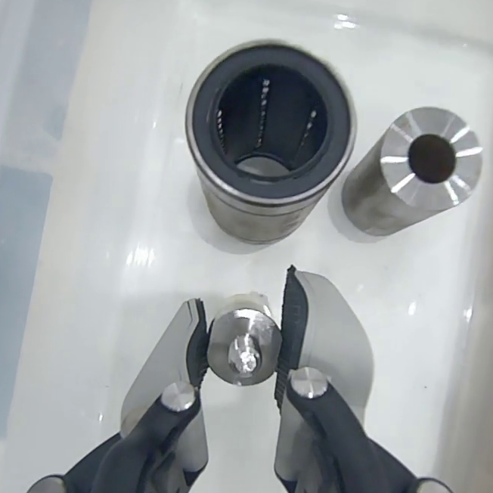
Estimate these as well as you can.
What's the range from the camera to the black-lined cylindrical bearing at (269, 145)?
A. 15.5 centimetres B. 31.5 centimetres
A
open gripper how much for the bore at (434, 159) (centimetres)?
1.7 centimetres
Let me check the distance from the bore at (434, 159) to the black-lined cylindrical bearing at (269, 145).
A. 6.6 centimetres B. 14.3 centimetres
A
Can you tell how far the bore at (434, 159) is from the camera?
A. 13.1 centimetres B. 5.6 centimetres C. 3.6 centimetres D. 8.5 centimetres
A
